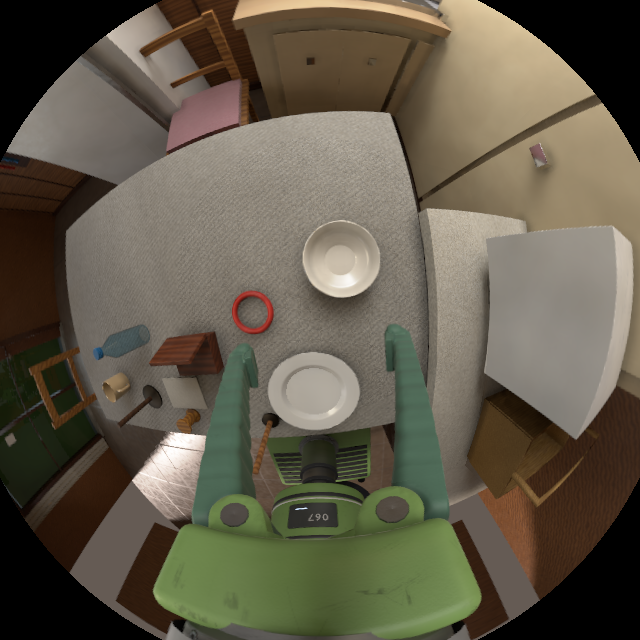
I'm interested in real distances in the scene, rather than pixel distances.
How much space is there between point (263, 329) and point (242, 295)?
10.3cm

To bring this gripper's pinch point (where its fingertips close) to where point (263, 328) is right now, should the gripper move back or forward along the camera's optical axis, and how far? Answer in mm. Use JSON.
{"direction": "forward", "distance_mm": 308}

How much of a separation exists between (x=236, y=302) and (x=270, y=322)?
0.340 ft

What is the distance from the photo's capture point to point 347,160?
464 mm

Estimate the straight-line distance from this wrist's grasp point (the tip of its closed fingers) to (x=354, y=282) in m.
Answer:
0.324

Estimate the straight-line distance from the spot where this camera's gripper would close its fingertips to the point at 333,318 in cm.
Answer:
32.5

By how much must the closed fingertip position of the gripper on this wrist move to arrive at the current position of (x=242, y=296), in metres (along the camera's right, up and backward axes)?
(-0.197, 0.094, -0.290)

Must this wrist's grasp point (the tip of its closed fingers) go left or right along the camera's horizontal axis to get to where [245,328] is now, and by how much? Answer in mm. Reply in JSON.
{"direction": "left", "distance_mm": 195}

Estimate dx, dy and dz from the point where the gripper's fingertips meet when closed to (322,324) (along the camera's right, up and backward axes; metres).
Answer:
(0.007, 0.023, -0.324)

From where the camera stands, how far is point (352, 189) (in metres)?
0.483

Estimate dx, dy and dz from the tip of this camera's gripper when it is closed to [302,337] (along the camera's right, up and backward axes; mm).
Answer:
(-46, -12, -330)

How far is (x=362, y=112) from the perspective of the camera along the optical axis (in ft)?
1.391

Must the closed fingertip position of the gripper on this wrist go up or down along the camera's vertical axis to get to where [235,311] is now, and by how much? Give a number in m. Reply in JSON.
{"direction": "up", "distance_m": 0.056}

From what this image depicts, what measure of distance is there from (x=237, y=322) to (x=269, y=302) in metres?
0.103

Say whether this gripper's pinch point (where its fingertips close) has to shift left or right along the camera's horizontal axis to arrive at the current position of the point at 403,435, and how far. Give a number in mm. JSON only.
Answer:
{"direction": "right", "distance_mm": 35}

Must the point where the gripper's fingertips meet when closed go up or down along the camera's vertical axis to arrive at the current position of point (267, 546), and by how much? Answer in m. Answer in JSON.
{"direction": "down", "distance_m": 0.016}

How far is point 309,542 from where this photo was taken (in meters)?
0.029

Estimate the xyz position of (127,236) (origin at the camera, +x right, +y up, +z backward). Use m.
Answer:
(-0.658, 0.286, -0.485)

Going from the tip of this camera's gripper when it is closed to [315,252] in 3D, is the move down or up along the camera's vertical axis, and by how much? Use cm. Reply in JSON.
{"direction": "up", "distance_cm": 19.7}

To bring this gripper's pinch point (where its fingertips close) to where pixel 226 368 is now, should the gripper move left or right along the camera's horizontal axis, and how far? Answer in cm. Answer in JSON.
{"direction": "left", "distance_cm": 8.2}
